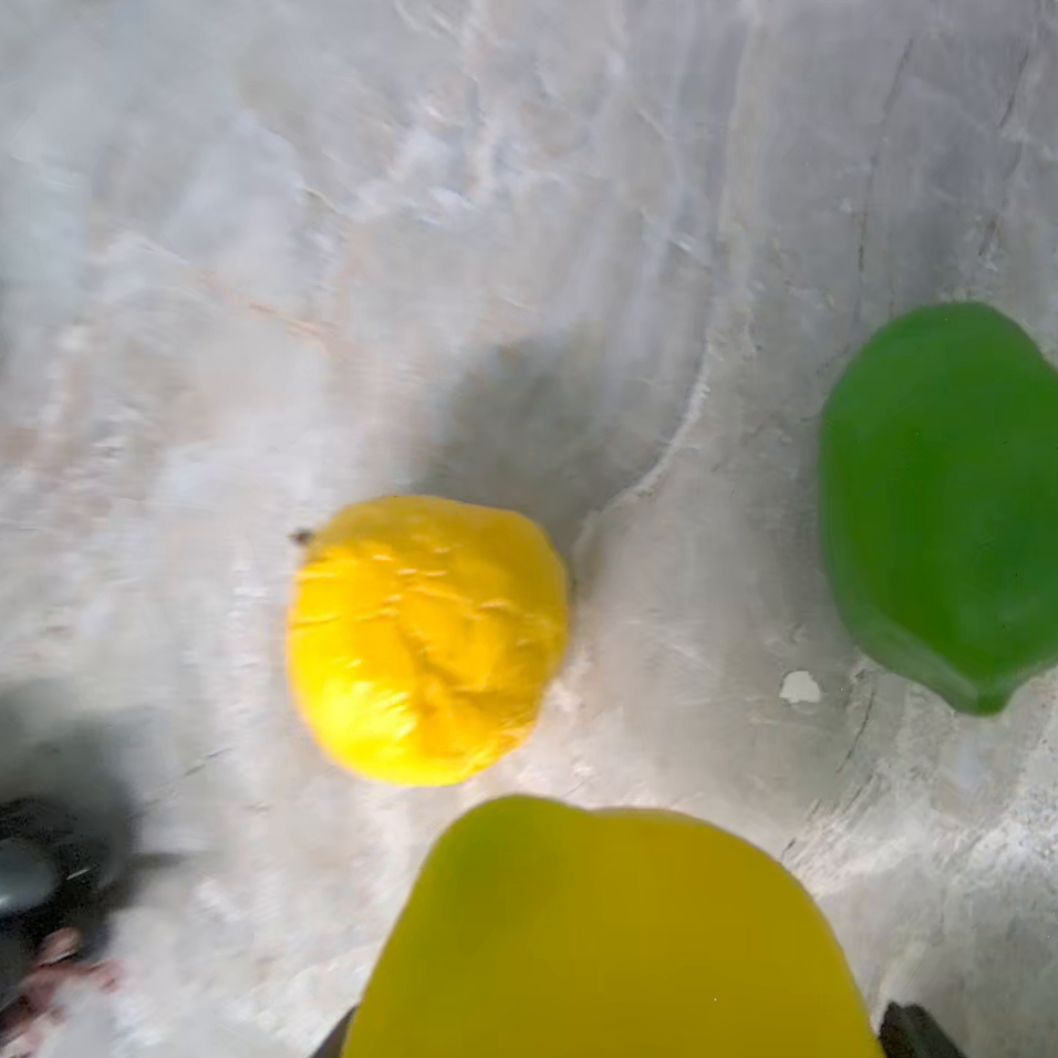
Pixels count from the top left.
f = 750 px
Jaw opening for the lemon at <431, 587>?
A. 0.224 m
B. 0.108 m
C. 0.052 m
D. 0.025 m
C.
